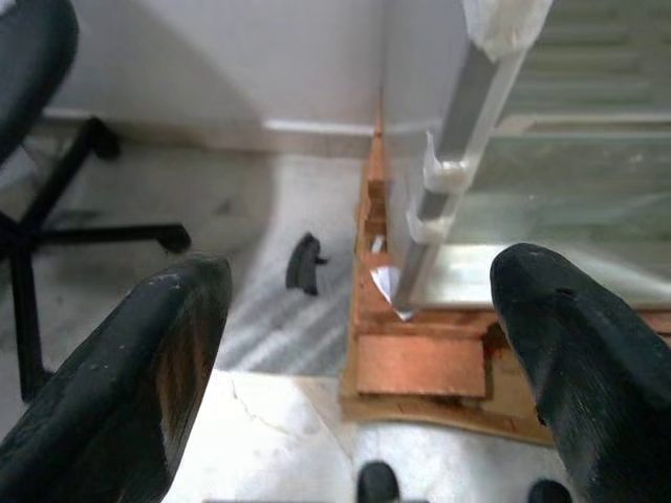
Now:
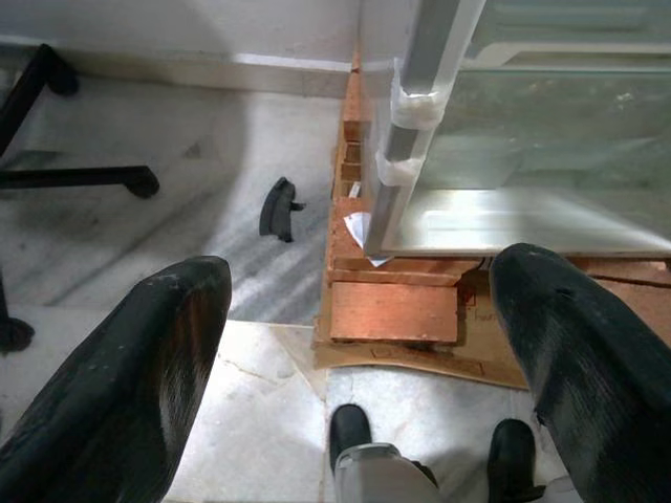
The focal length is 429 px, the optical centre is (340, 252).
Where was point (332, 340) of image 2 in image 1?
[359, 393]
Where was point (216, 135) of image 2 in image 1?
[245, 194]
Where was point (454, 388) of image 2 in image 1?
[484, 444]
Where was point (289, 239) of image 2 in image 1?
[315, 292]
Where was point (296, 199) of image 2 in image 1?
[320, 253]
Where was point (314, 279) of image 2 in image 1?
[339, 332]
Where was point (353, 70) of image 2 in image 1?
[376, 135]
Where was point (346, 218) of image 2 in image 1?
[373, 272]
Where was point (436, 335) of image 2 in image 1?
[464, 389]
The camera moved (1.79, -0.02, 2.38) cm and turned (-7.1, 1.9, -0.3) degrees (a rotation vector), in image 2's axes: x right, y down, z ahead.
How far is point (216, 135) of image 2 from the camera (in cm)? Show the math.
Same point in image 1: (245, 194)
Lens distortion: small
Corrected for the turn = (245, 194) rotated by (7.1, -1.9, 0.3) degrees = (228, 137)
Disparity in x = 228 − 216 = 12 px
Pixels from centre = 228 − 340 = -112 px
Depth = (focal length × move right − pixels from centre × move ahead) / disparity = (429 × 1.79 − (-112) × 2.38) / 12 = (767.91 − (-266.56)) / 12 = 1034.47 / 12 = 86.2 cm
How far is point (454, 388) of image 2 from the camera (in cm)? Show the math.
Same point in image 1: (484, 444)
Lens distortion: small
Corrected for the turn = (484, 444) rotated by (7.1, -1.9, 0.3) degrees = (461, 382)
Disparity in x = 461 − 454 = 7 px, too small to triangulate
Estimated depth ≈ 69.8 cm
